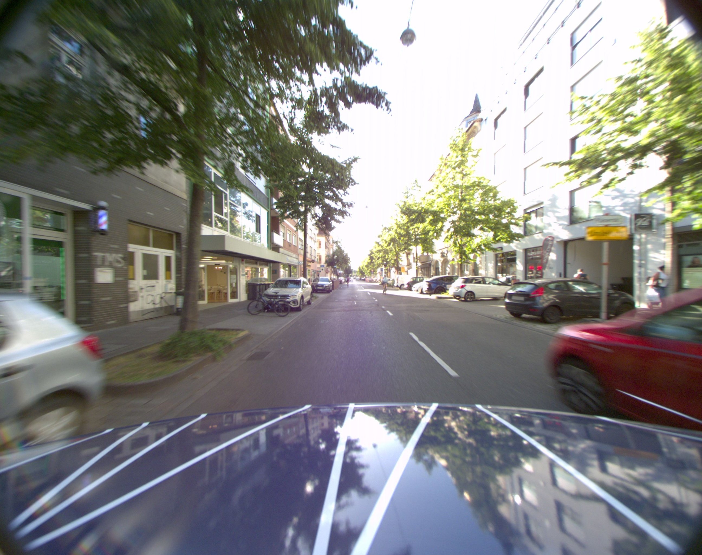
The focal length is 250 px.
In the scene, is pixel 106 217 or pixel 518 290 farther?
pixel 518 290

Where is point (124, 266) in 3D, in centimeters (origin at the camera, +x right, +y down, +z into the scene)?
(-657, -40, 711)

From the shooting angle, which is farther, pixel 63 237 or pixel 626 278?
pixel 626 278

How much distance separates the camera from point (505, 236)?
1586cm

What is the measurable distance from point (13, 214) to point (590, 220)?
69.4ft

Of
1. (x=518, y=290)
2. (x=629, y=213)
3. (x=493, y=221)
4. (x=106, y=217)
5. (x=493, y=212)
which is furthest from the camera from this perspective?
(x=493, y=221)

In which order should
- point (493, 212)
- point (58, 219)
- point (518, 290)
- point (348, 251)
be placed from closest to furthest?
point (58, 219)
point (518, 290)
point (493, 212)
point (348, 251)

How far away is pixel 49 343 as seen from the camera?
2.17 meters

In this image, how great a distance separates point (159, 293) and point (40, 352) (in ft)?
26.2

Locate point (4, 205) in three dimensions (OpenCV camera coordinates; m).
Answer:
(-6.59, -1.41, 4.66)

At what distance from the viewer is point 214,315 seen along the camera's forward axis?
32.9ft

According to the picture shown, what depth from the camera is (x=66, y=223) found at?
6.04m

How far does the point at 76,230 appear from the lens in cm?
606

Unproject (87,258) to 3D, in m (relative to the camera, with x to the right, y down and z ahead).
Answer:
(-6.56, -0.54, 6.09)

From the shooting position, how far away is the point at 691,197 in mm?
5182

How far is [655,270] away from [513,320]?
22.0ft

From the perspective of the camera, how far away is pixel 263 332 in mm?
7551

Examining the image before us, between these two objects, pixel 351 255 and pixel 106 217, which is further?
pixel 351 255

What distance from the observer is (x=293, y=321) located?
956 centimetres

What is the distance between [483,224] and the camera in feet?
48.8

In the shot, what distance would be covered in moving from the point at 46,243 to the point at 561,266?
22.0 metres

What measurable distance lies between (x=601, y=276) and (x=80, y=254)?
23.8 metres

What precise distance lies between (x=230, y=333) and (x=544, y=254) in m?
18.3
